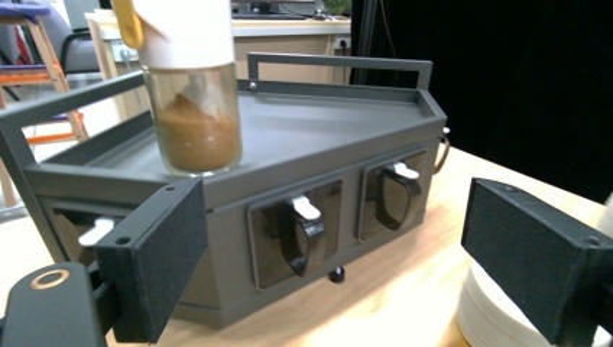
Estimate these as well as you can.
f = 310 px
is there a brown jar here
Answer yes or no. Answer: yes
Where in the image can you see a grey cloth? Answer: grey cloth not visible
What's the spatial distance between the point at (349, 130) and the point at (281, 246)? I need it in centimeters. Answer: 13.6
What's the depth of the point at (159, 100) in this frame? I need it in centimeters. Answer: 17.9
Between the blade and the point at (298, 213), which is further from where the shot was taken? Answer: not visible
